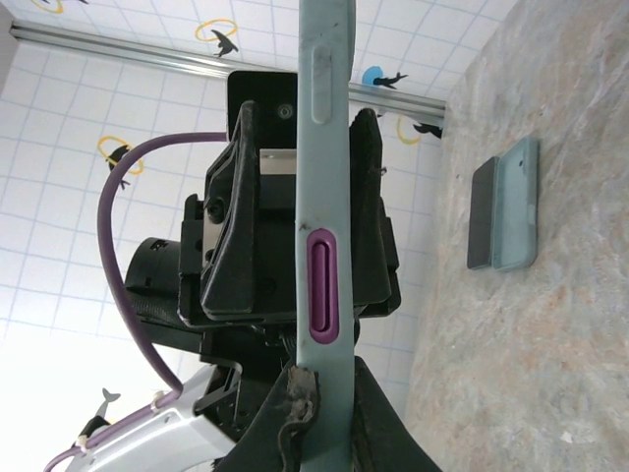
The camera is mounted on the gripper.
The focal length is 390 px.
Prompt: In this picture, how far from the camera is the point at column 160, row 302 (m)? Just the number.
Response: 0.237

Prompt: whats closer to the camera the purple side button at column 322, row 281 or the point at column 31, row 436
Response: purple side button at column 322, row 281

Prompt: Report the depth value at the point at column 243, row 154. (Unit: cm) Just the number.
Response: 11.0

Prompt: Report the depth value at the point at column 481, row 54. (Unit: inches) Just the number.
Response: 25.6

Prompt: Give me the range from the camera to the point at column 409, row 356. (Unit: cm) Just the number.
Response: 78.0

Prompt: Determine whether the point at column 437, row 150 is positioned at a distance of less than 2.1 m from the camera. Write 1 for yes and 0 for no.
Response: 1

